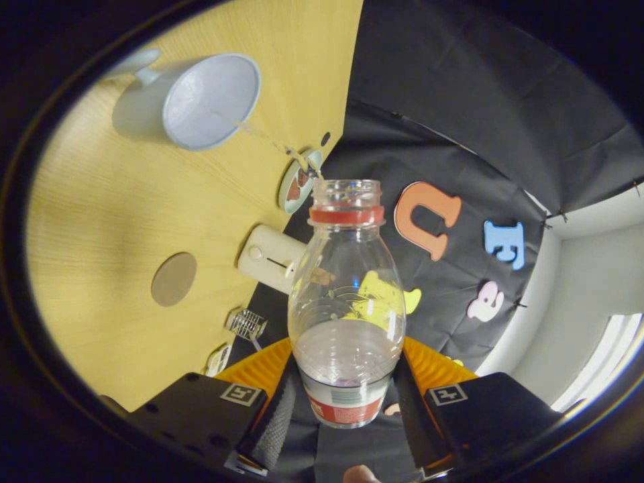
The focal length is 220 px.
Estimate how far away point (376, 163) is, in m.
0.807
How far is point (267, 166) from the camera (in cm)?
45.9
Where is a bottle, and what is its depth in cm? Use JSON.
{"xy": [347, 300], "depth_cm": 9.1}
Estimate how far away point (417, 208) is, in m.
0.856
